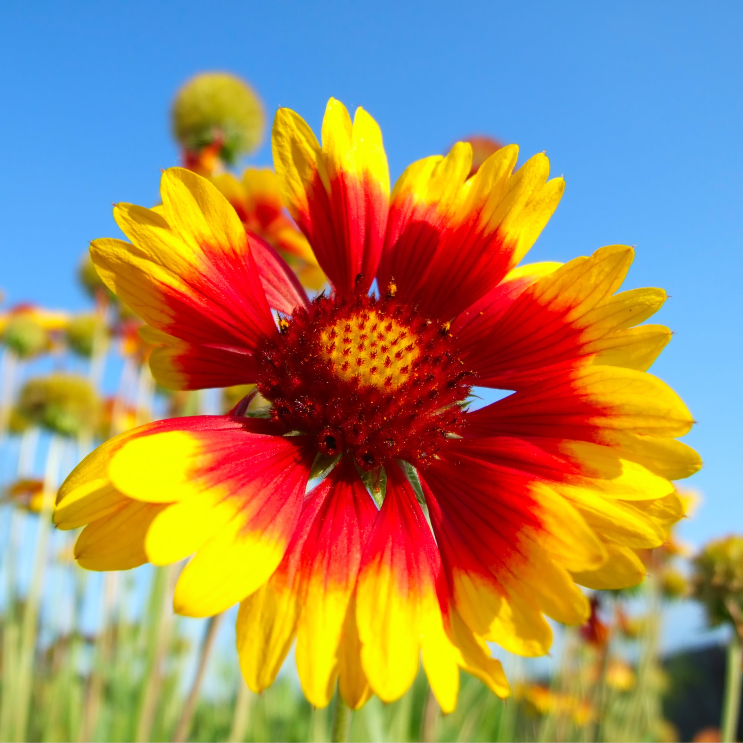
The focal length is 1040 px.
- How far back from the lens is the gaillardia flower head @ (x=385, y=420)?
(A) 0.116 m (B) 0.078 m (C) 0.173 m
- (A)
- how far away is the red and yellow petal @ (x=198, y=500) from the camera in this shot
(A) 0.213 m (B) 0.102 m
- (B)
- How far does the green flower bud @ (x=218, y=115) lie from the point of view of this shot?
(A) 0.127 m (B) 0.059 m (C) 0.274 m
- (C)
